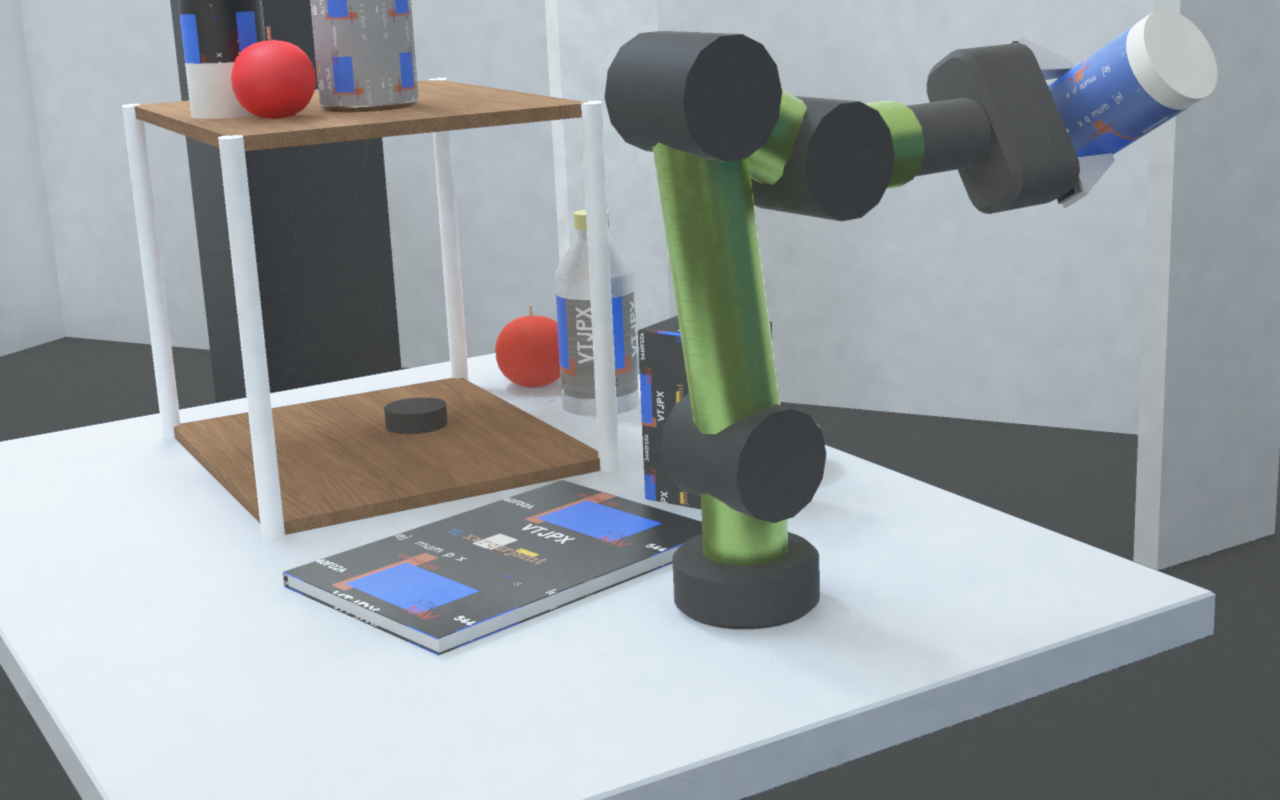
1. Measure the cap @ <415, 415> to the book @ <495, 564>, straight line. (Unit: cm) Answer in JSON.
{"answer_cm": 33}
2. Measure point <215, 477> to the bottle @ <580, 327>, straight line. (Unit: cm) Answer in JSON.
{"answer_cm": 33}
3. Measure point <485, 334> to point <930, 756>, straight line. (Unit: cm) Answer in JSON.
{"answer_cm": 249}
